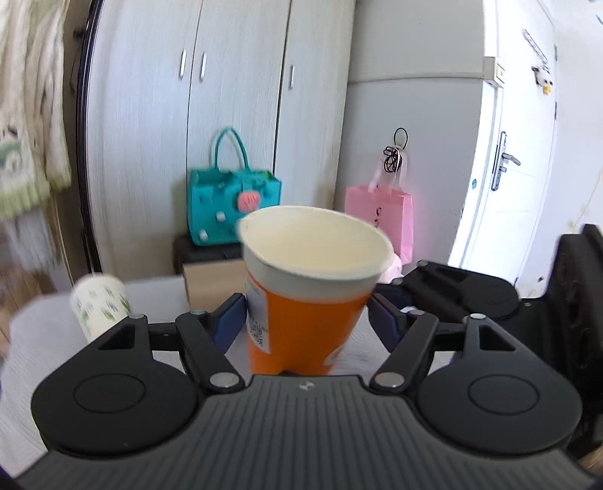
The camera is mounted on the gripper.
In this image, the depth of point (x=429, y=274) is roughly 7.1 inches.
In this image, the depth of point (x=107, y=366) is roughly 2.1 inches.
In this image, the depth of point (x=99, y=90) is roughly 23.8 inches.
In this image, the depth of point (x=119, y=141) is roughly 28.1 inches.
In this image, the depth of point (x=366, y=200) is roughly 42.2 inches.
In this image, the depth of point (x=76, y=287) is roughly 8.6 inches.
